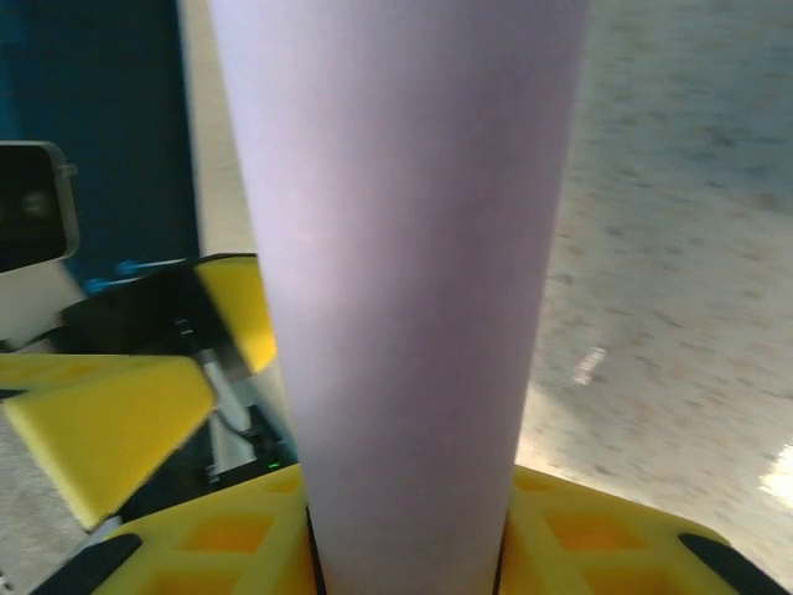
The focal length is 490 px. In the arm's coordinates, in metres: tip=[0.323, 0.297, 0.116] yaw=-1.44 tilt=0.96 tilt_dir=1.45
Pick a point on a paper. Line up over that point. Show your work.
Paper: pixel (397, 248)
Where the gripper would land: (677, 358)
Error right in the picture: about 0.030 m (measured parallel to the ground, though from here the point appears left of the landing spot)
Error up in the picture: about 0.051 m
Picture right, in the arm's axes = (cos(yaw), sin(yaw)) = (cos(-1.44), sin(-1.44)) = (0.130, -0.991)
Picture up, in the arm's axes = (-sin(yaw), cos(yaw)) = (0.991, 0.130)
Move = error right * picture right + error up * picture up = 0.030 * (0.130, -0.991) + 0.051 * (0.991, 0.130) = (0.054, -0.023) m
New position = tip + move = (0.323, 0.297) + (0.054, -0.023) = (0.377, 0.274) m
Length of the move = sqrt(0.054^2 + (-0.023)^2) = 0.059 m
Lined up already (within 0.02 m)? 0.059 >= 0.02, so no
